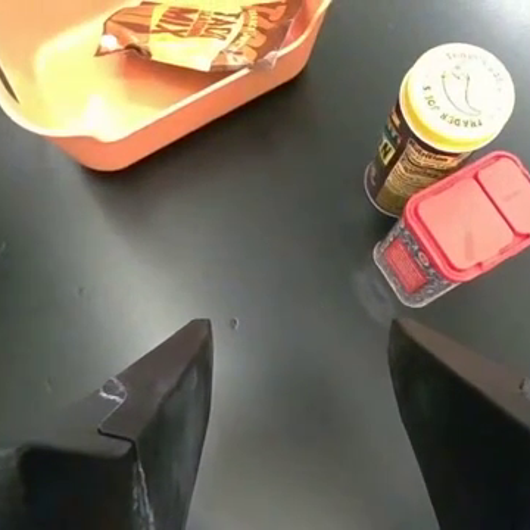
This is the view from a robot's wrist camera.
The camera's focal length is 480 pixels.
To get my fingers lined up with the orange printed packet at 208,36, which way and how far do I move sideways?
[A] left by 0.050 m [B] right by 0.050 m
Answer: A
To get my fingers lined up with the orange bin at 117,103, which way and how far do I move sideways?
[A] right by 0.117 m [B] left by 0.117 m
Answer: B
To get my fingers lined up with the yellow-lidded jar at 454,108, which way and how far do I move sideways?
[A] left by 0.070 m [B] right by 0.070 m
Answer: B
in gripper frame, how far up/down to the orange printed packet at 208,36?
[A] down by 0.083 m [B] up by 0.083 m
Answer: B
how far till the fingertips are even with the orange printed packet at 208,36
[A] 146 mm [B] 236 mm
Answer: B
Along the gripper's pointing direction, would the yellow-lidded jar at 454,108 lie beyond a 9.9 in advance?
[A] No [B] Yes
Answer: A
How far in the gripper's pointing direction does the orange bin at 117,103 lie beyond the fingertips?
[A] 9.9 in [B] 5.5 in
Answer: A
